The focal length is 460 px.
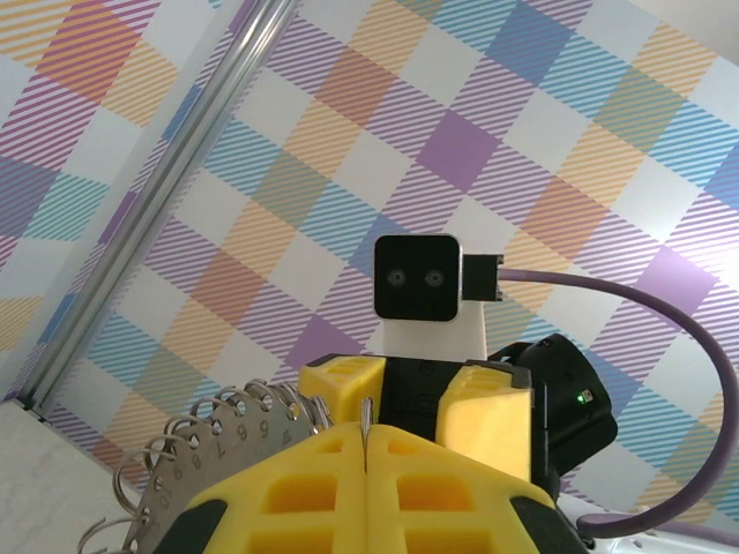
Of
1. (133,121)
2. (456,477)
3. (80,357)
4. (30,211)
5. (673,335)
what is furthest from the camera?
(80,357)

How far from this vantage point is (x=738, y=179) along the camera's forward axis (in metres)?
0.61

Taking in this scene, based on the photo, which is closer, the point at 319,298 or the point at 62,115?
the point at 62,115

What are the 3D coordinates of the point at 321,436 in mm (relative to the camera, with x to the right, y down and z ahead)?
(-8, 29, 83)

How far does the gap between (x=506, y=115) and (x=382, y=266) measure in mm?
513

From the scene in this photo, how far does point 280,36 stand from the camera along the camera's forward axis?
2.178ft

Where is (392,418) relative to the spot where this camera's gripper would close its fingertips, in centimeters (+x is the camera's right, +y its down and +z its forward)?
(1.2, 2.7, 10.8)

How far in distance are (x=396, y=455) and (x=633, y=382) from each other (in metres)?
0.68

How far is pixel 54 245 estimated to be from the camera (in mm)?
569

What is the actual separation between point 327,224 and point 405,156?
0.15m

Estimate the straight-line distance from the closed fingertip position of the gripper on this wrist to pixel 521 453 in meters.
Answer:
0.06

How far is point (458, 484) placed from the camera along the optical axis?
70mm

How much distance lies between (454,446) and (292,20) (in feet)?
2.30

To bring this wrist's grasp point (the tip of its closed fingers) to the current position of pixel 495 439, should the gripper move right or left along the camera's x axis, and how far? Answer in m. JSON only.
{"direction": "right", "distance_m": 0.037}

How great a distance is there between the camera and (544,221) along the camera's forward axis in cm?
63.6

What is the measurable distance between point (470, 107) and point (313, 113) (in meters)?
0.23

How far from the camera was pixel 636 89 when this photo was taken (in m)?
0.62

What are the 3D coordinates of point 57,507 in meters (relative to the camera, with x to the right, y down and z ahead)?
(-0.366, 0.274, 0.537)

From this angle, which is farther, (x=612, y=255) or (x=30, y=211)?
(x=612, y=255)

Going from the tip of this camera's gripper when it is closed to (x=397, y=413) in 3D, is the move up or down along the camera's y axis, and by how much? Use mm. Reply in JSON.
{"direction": "down", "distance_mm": 25}

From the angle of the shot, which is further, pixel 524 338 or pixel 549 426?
pixel 524 338

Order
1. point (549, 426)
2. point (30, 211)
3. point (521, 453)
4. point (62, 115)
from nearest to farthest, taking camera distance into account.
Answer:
1. point (521, 453)
2. point (549, 426)
3. point (62, 115)
4. point (30, 211)

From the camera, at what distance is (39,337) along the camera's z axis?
0.65 m

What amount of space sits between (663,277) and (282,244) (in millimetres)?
541

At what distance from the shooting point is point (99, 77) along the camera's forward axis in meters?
0.48

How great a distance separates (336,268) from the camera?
0.67 metres

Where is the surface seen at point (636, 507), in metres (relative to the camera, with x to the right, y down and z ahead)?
(0.386, 0.323, 0.633)
